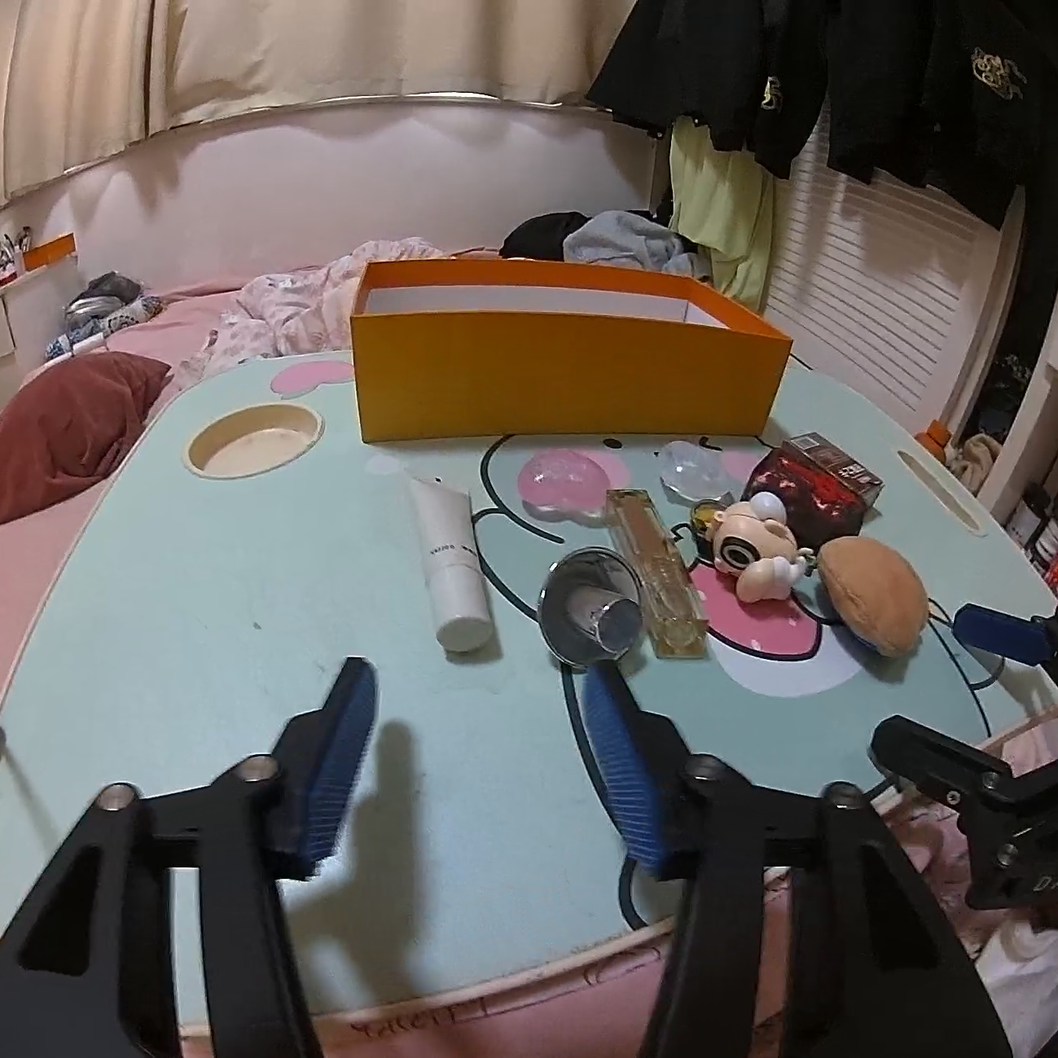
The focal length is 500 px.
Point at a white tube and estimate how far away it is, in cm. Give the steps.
Location: (449, 561)
Edge pixels: (423, 569), (477, 558)
Size in pixels = √((477 - 423)² + (569 - 558)²) = 55 px
True size ≈ 1.8 cm
Distance = focal length × true size / size in pixels = 500 × 1.8 / 55 = 16.4 cm
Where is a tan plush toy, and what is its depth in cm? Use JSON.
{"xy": [877, 594], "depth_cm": 13.7}
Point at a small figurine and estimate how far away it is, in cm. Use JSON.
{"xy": [756, 555], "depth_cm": 16.0}
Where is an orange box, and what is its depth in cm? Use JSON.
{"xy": [564, 371], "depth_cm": 23.1}
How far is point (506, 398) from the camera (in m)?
0.238
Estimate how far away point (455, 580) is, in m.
0.155
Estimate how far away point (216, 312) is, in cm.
111.7
